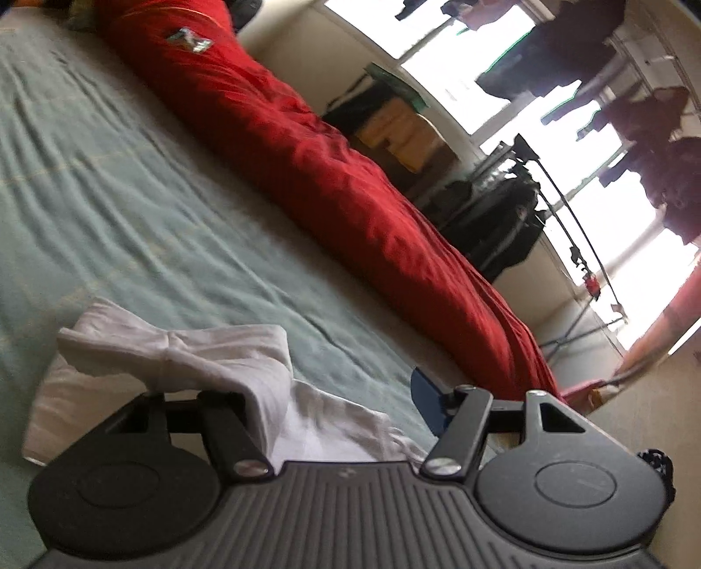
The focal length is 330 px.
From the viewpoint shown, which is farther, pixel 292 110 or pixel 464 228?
pixel 464 228

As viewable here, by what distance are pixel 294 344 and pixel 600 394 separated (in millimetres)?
1961

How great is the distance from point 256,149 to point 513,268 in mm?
2269

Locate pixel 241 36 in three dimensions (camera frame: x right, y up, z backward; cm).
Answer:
(-64.2, 156.2, -143.2)

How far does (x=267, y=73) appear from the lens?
0.738 m

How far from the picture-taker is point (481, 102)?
6.019 feet

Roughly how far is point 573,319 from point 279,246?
8.234 feet

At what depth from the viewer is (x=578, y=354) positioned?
1883 mm

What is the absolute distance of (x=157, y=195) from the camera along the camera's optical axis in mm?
331

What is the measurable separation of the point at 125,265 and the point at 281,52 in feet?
7.555

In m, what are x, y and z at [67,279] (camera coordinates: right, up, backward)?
(-0.221, 0.013, -0.187)

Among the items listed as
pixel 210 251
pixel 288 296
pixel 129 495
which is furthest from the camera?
pixel 288 296

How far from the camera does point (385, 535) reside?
4.2cm

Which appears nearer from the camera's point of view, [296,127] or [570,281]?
[296,127]

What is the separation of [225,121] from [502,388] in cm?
79.7

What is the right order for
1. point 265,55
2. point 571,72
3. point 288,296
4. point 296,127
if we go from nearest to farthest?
point 288,296 < point 296,127 < point 571,72 < point 265,55

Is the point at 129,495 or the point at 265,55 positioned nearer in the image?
the point at 129,495

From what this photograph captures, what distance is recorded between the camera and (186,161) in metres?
0.419

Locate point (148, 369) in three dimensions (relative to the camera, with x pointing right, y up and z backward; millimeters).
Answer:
(-70, -26, -98)

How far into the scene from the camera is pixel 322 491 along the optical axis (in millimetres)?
53

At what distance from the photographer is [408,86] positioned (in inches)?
53.80

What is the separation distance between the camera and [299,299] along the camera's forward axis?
0.421 m

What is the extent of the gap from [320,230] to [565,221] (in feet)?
7.437
